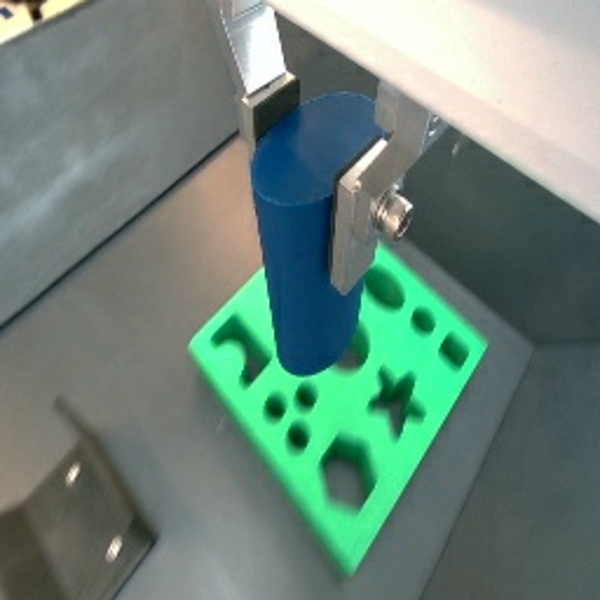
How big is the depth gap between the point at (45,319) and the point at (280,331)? 29.0cm
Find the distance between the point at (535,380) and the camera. 41.5cm
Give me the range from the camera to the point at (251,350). 42.6cm
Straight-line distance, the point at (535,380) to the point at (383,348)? 18.5cm
